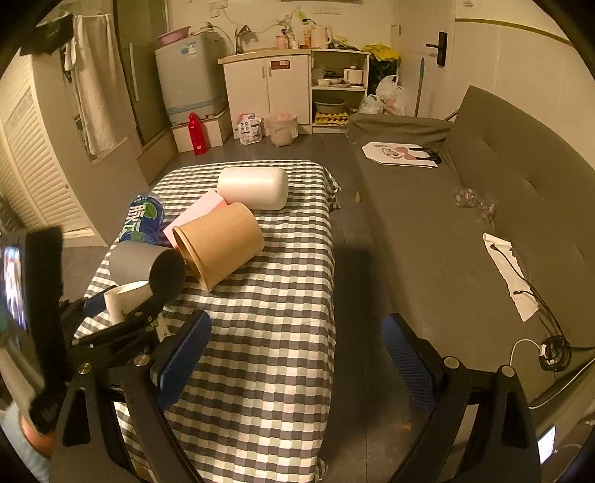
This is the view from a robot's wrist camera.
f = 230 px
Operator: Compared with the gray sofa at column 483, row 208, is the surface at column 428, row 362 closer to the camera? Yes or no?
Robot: yes
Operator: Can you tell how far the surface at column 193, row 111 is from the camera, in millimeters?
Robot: about 1556 mm
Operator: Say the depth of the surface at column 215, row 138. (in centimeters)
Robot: about 177 cm
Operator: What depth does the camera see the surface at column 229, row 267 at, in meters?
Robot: about 0.25 m
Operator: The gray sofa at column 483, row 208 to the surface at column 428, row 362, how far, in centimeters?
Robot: about 88 cm
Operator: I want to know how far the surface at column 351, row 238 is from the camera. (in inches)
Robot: about 41 in
